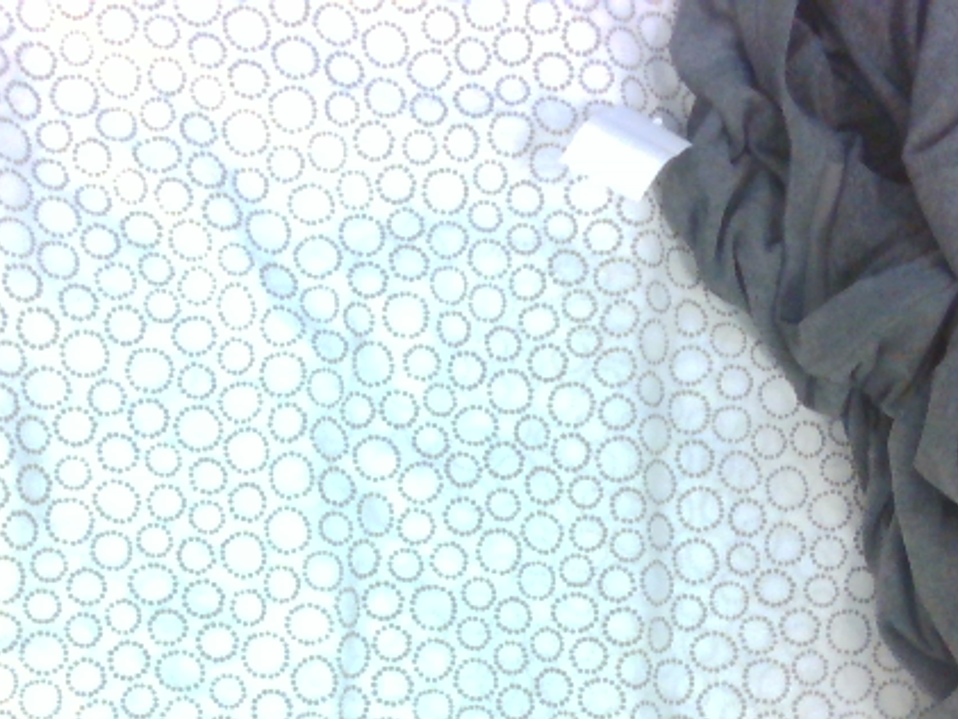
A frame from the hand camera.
**What's the actual width across the small white tag? Roughly is fine. Tell me briefly.**
Something like 3 centimetres.

**How far does the camera sit from the small white tag? Roughly is fine. Tell me briefly.**
Maybe 49 centimetres.

